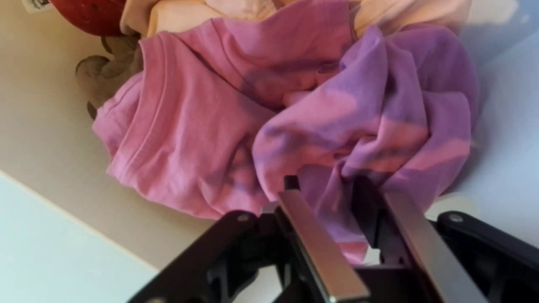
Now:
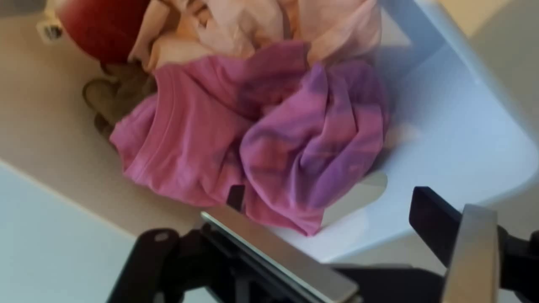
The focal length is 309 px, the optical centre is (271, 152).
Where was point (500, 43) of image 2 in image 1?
out of view
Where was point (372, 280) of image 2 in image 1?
on the gripper
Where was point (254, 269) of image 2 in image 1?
on the gripper
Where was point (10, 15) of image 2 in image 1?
out of view
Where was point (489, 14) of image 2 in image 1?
out of view
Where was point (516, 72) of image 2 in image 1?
out of view
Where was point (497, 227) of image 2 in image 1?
on the gripper
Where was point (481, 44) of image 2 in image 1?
out of view
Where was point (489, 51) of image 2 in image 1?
out of view
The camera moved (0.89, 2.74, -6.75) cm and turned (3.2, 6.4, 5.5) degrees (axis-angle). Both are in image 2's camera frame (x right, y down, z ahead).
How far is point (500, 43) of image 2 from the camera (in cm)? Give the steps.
Same point in image 1: out of view, so can't triangulate
Estimated depth: about 26.3 cm
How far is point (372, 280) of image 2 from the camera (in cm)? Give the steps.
Same point in image 1: it moves with the camera, so can't triangulate
Estimated depth: about 8.8 cm
